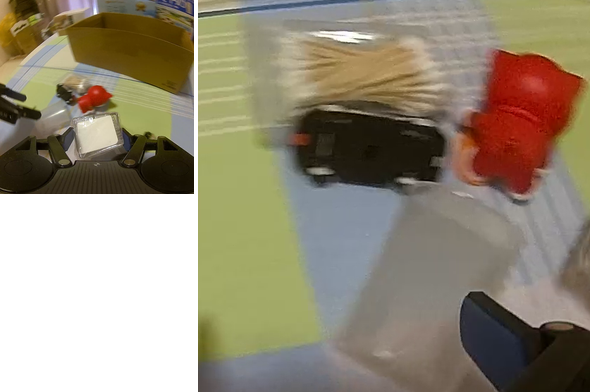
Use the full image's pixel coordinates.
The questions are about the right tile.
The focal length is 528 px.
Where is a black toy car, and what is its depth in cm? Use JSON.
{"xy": [371, 146], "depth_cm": 21.8}
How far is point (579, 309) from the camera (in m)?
0.22
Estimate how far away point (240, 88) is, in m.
0.24
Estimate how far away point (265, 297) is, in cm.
20.2
